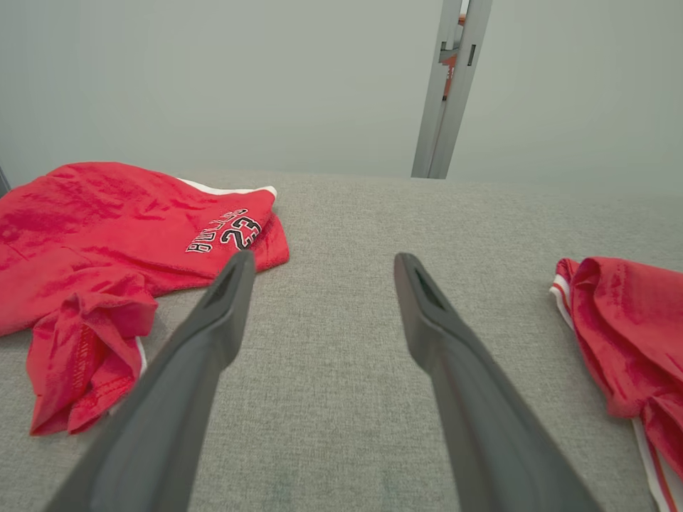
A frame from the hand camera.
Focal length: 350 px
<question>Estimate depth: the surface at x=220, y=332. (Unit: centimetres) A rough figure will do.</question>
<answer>8 centimetres.</answer>
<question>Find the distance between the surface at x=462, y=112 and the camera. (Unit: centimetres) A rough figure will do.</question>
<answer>69 centimetres.</answer>
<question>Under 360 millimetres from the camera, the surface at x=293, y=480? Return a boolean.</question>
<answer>True</answer>
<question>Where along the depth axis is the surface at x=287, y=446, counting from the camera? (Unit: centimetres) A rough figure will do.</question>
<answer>17 centimetres.</answer>
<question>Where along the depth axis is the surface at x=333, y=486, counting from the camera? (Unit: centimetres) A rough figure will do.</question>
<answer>16 centimetres.</answer>
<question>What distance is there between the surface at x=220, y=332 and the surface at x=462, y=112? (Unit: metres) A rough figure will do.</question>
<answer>0.73 metres.</answer>
